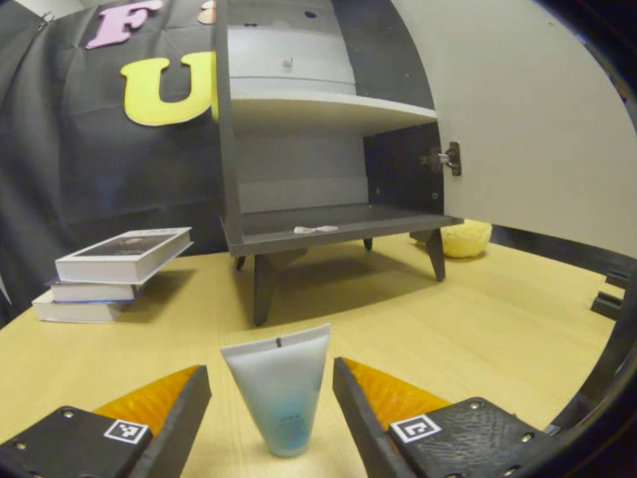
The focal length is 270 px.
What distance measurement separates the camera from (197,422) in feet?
0.311

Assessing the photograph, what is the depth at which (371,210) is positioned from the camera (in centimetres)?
54.8

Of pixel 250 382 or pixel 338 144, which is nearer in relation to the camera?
pixel 250 382

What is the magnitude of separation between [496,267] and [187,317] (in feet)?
2.208

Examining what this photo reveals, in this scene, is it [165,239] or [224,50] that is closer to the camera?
[224,50]

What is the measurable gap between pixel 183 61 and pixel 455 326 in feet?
3.545

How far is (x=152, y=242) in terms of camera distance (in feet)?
1.392

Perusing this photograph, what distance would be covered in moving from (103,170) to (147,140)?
0.176 meters

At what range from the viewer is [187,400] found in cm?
9.0

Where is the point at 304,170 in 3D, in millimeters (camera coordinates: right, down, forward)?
(-30, -185, 620)

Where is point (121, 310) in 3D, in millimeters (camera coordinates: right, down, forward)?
(-347, 150, 372)

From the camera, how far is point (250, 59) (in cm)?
52.7

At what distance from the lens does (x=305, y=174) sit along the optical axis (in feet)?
2.050

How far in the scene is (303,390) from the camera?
4.82 inches

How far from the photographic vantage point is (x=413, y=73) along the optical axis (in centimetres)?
43.7

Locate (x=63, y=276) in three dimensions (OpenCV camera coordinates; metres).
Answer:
(-0.409, 0.073, 0.286)

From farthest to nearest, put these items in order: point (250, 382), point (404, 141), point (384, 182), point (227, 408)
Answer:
point (384, 182) → point (404, 141) → point (227, 408) → point (250, 382)

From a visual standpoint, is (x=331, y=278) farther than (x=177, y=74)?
No

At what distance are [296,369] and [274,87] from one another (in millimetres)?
680

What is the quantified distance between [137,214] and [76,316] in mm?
459

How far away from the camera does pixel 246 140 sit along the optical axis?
21.59 inches

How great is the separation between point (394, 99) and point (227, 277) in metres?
0.605

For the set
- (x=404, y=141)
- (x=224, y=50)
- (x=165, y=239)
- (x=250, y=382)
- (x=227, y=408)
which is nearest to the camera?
(x=250, y=382)
